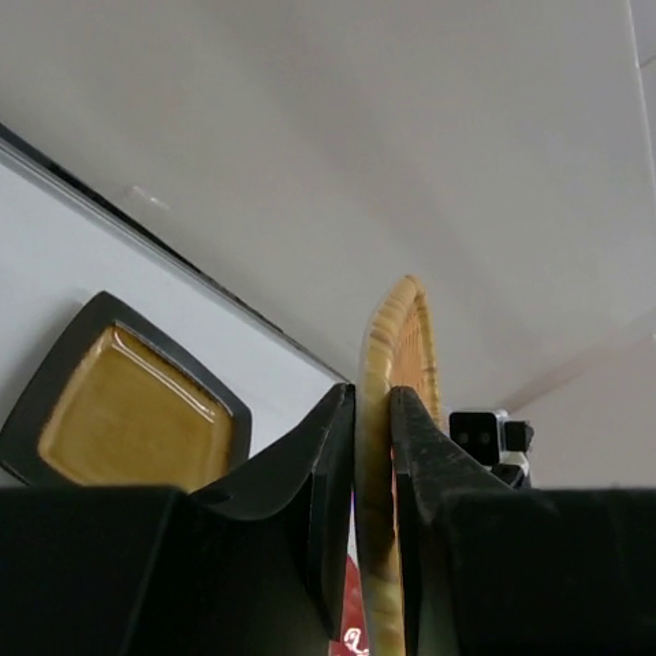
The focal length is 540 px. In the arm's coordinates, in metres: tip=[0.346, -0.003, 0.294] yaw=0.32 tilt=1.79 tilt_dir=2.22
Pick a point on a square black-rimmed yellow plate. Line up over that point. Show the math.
Square black-rimmed yellow plate: pixel (120, 409)
Spot straight below the gripper: (372, 394)
Offset right in the image ≈ 0.016 m (measured in the arm's xy plane; from this camera angle, the point appears left of the landing spot)
Offset up in the image ≈ 0.224 m (measured in the arm's xy plane; from this camera angle, the point appears below the landing spot)
Image right, in the arm's axes = (cos(yaw), sin(yaw)) = (cos(0.32), sin(0.32)) = (0.949, 0.315)
Image up, in the arm's axes = (-sin(yaw), cos(yaw)) = (-0.315, 0.949)
Move = offset right · image right + offset up · image up = 0.016 · (0.949, 0.315) + 0.224 · (-0.315, 0.949) = (-0.055, 0.218) m
Target = tip + move = (0.346, -0.003) + (-0.055, 0.218) = (0.291, 0.215) m
Distance to move = √((-0.055)² + 0.218²) = 0.225 m
Lined up before the move (within 0.02 m)? 0.225 ≥ 0.02, so no
